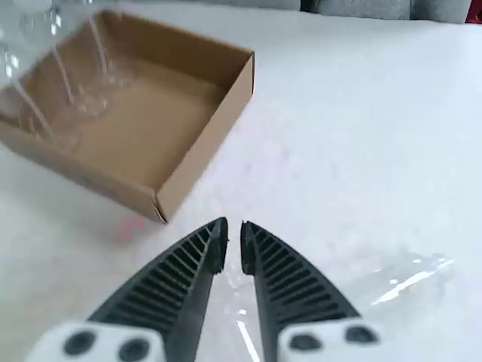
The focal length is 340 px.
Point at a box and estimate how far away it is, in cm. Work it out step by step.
Pixel: (158, 112)
Opposite edges: (80, 184), (159, 23)
Size in the image = √((159 − 80)² + (184 − 23)²) = 179 px
Actual size ≈ 17.5 cm
Distance = focal length × actual size / size in the image = 340 × 17.5 / 179 = 33.2 cm
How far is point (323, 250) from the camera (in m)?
0.282
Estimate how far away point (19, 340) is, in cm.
23.3
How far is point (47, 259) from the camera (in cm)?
26.6
